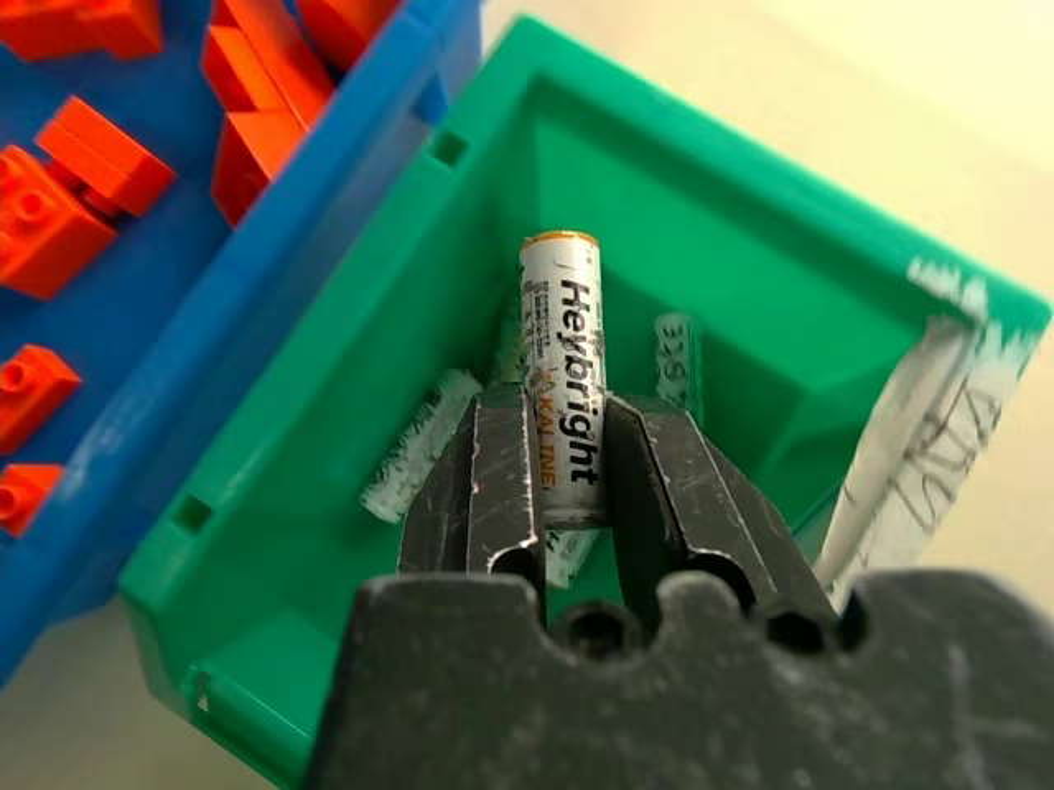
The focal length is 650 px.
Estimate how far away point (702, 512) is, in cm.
7.0
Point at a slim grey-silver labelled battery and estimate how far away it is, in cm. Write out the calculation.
Location: (562, 305)
Opposite edges: (559, 232), (570, 524)
Apparent size = sqrt((570 - 559)^2 + (524 - 232)^2) = 292 px
Physical size: about 5.2 cm
Depth = focal length * physical size / apparent size = 650 * 5.2 / 292 = 11.6 cm
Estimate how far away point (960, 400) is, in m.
0.112
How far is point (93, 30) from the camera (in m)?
0.196
